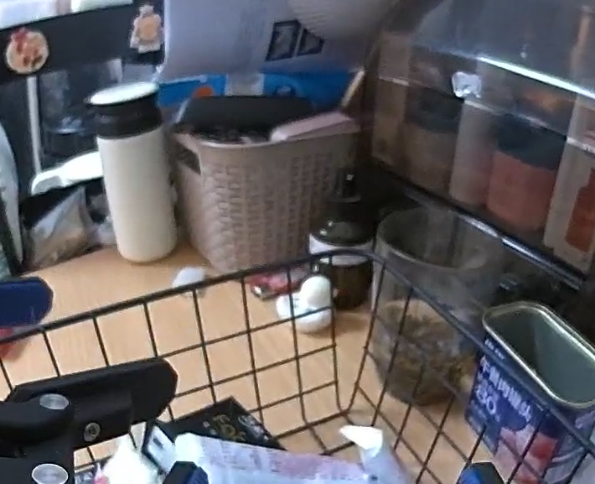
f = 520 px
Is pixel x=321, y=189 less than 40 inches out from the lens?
yes

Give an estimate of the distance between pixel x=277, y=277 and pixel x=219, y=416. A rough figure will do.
About 9 inches.

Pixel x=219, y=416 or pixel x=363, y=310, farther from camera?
Looks like pixel x=363, y=310.

